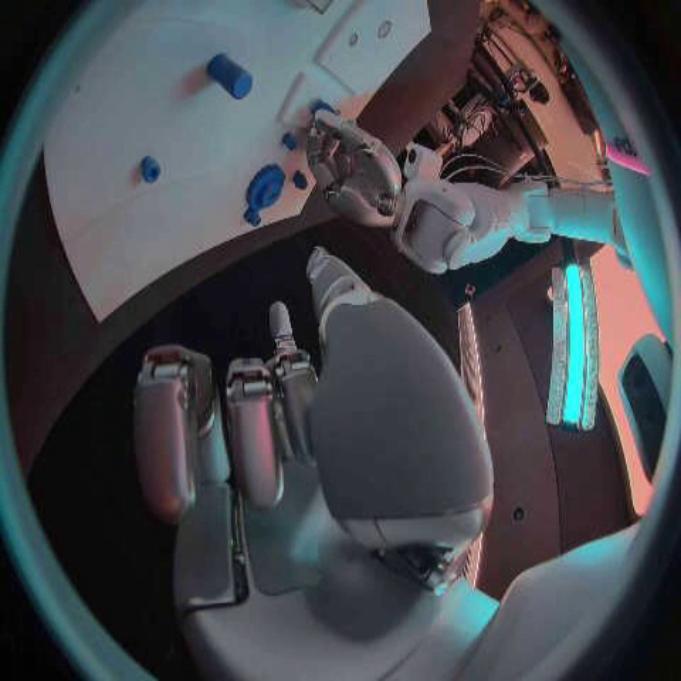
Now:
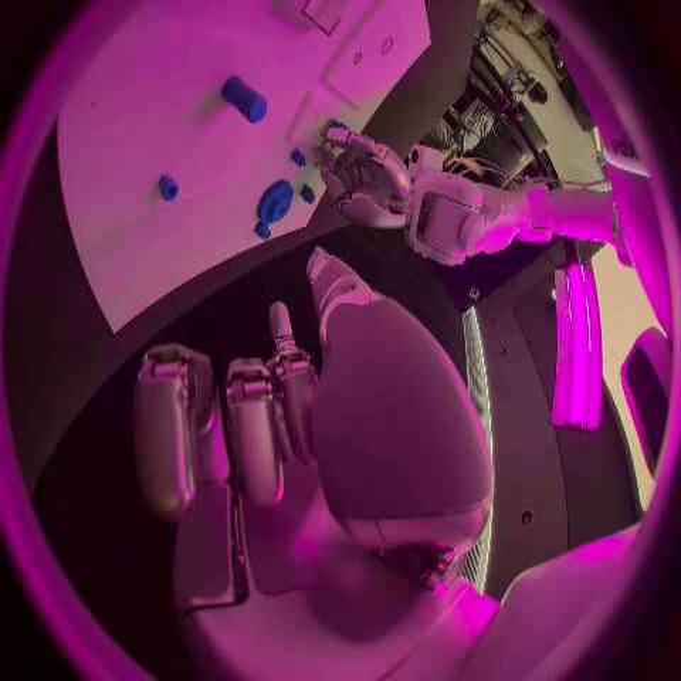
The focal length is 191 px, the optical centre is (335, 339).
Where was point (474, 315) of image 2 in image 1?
[470, 313]
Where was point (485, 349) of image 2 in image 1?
[480, 348]
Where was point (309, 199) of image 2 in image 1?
[302, 186]
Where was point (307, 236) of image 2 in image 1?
[298, 225]
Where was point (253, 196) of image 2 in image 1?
[242, 180]
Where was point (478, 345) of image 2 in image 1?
[473, 343]
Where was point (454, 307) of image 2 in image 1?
[449, 302]
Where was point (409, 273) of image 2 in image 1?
[405, 267]
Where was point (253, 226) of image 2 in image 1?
[243, 211]
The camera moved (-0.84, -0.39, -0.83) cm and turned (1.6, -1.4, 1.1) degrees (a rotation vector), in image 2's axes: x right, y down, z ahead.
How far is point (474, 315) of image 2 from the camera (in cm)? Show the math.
Same point in image 1: (470, 313)
Lens distortion: too large to triangulate
Depth by eye: about 220.4 cm
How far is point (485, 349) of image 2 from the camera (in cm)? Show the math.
Same point in image 1: (480, 348)
Lens distortion: too large to triangulate
Depth by eye: about 178.2 cm
